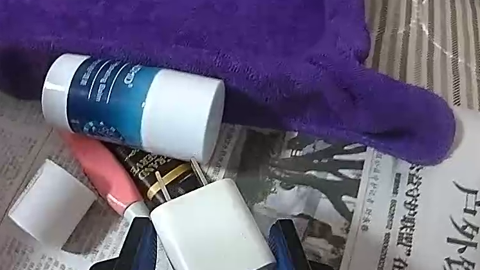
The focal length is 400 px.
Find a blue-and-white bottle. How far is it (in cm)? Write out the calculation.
Pixel: (134, 107)
Edges: (123, 145), (140, 66)
Size in the image = √((140 - 123)² + (145 - 66)²) = 81 px
True size ≈ 3.3 cm
Depth = focal length · true size / size in the image = 400 · 3.3 / 81 = 16.3 cm
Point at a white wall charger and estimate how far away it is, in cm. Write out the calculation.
Pixel: (211, 239)
Edges: (170, 261), (255, 221)
Size in the image = √((255 - 170)² + (261 - 221)²) = 94 px
True size ≈ 2.6 cm
Depth = focal length · true size / size in the image = 400 · 2.6 / 94 = 11.1 cm
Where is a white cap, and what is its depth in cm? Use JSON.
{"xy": [52, 210], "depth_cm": 15.2}
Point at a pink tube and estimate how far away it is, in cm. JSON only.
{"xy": [105, 184], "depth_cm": 17.1}
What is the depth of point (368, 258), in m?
0.148
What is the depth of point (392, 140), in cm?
15.9
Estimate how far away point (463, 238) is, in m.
0.141
